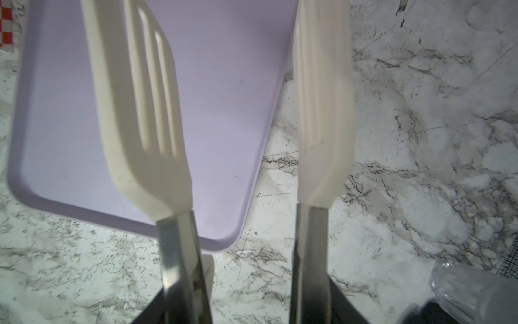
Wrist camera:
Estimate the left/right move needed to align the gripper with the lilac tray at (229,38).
left by 2.8 centimeters
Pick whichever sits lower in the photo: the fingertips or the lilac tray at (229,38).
the fingertips
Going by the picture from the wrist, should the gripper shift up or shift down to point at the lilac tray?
up
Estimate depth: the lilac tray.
20.6 centimeters
